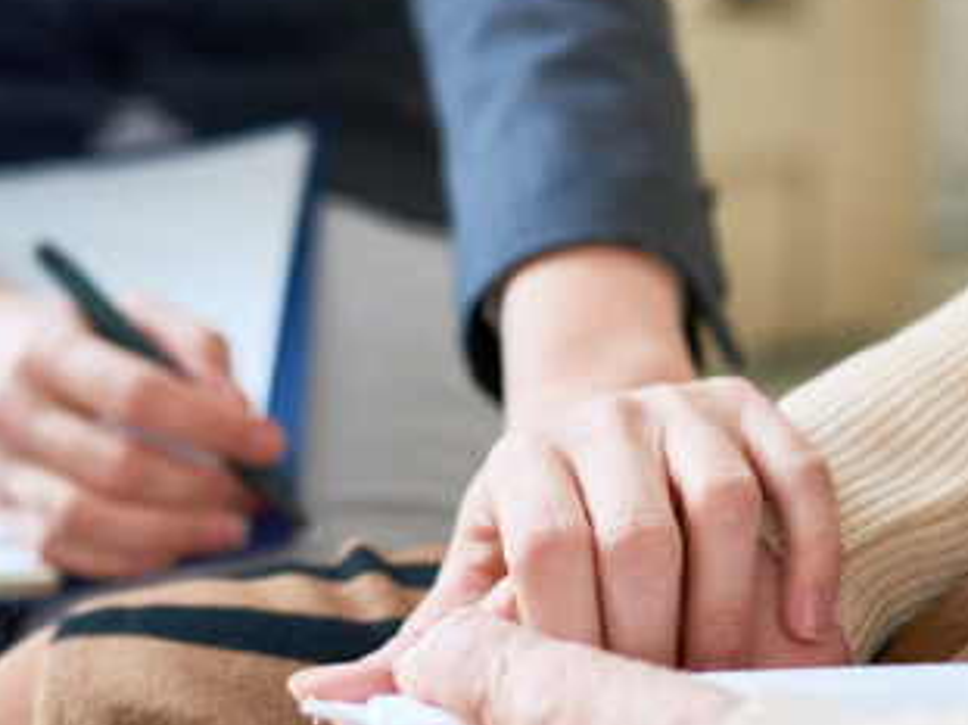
> Determine whether the pen is located at a distance greater than 10 in from the camera. (yes/no)
yes
> Camera distance of the spot at 596,518, in inches? Just the number.
19.1
> What's the camera's distance to the spot at 225,256, in inches? Just the number.
31.4
> How far is the spot at 468,29 from where the picture was taken, in inches? Just the number.
29.0
